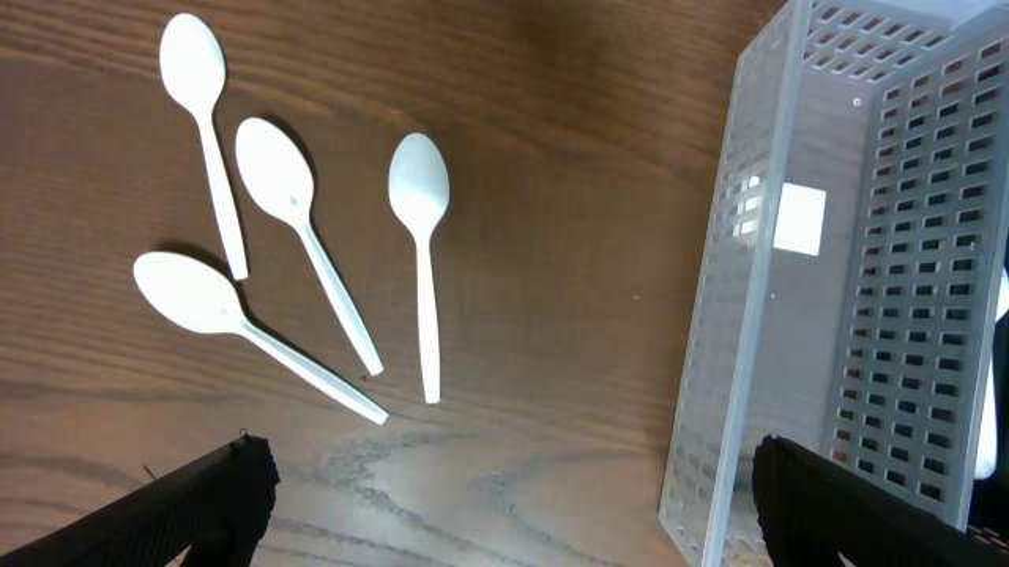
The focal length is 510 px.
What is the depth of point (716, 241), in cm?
31.8
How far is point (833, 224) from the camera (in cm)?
34.7
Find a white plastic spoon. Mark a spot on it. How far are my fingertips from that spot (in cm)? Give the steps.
Where the fingertips would meet: pixel (503, 466), depth: about 9.5 cm
White plastic spoon: pixel (275, 170), depth: about 30.9 cm
Ahead = object depth - fingertip depth = 30.9 - 9.5 = 21.4 cm
Right of the fingertips: about -14.0 cm
Down from the fingertips: about -10.3 cm
Distance = sqrt(ahead^2 + right^2 + down^2) = sqrt(21.4^2 + (-14.0)^2 + (-10.3)^2) = 27.6 cm
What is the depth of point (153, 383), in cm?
30.3
